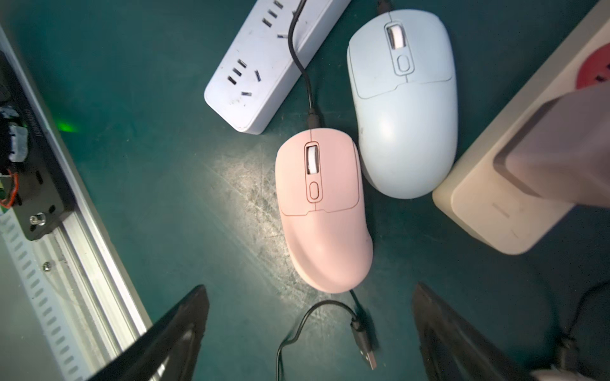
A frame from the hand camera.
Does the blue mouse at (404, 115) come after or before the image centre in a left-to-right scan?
After.
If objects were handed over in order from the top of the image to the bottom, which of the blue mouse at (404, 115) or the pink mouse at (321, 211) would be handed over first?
The blue mouse.
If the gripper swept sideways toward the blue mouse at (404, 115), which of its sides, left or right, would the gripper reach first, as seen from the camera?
Left.
